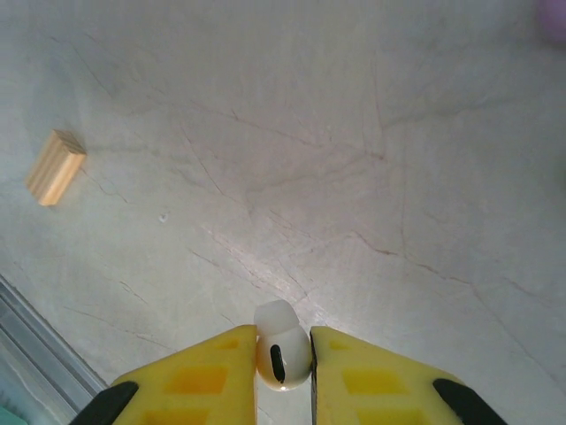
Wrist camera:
**Does the tan ribbed block at x=55, y=166 stretch wider than 5 centimeters?
A. Yes
B. No**
B

**Work out how long the tan ribbed block at x=55, y=166 is.
A. 15.4 centimeters
B. 4.0 centimeters
C. 9.8 centimeters
D. 6.2 centimeters**
D

**Which is farther out, the tan ribbed block at x=55, y=166 or the white earbud at x=281, y=329?
A. the tan ribbed block
B. the white earbud**
A

**Calculate the distance from the tan ribbed block at x=55, y=166 to the white earbud at x=281, y=329.
A. 27.1 centimeters
B. 13.4 centimeters**
A

